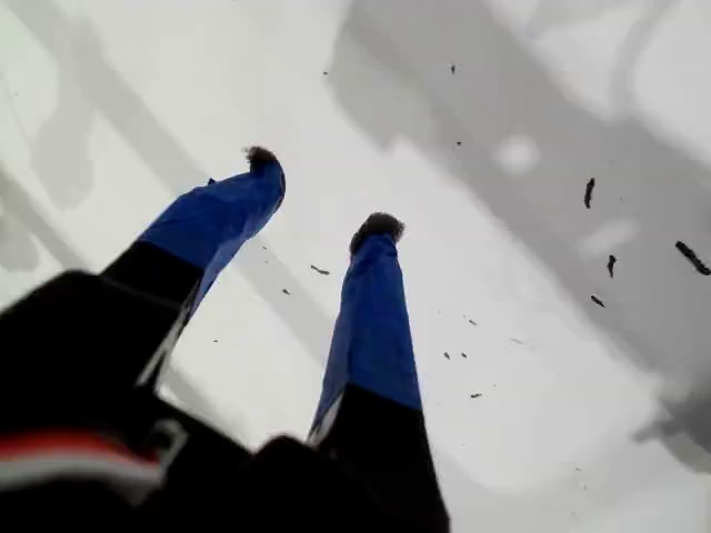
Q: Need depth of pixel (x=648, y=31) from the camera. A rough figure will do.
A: Pixel (x=648, y=31) sits about 15 cm away.
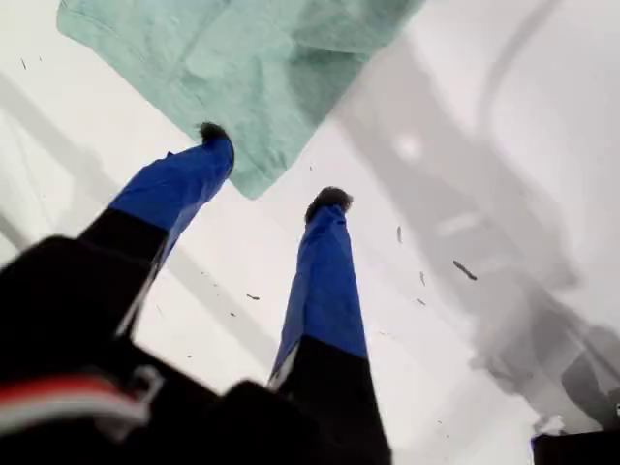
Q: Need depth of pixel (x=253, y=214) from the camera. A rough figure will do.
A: Pixel (x=253, y=214) sits about 31 cm away.
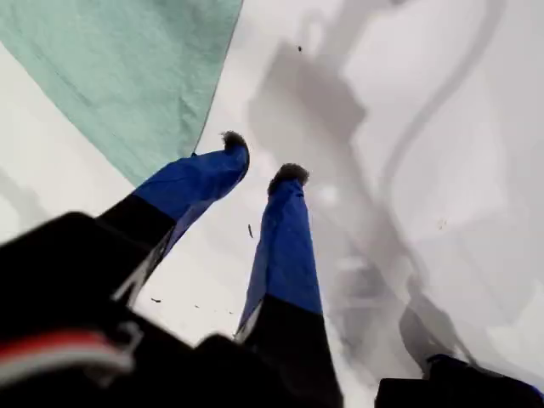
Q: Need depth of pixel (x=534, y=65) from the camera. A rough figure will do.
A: Pixel (x=534, y=65) sits about 21 cm away.
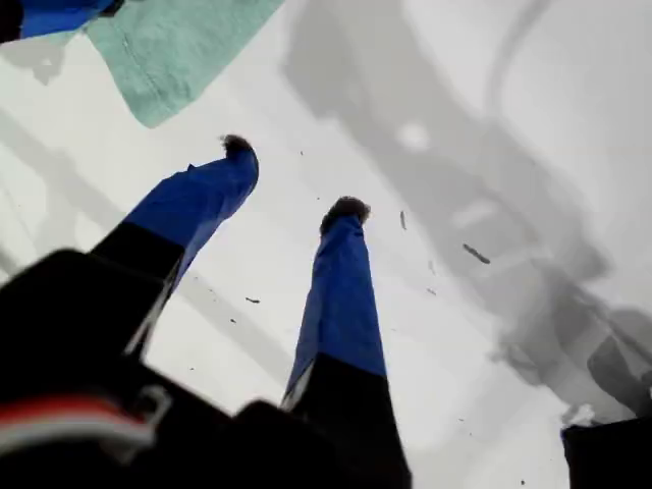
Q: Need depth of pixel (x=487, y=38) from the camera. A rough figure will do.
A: Pixel (x=487, y=38) sits about 20 cm away.
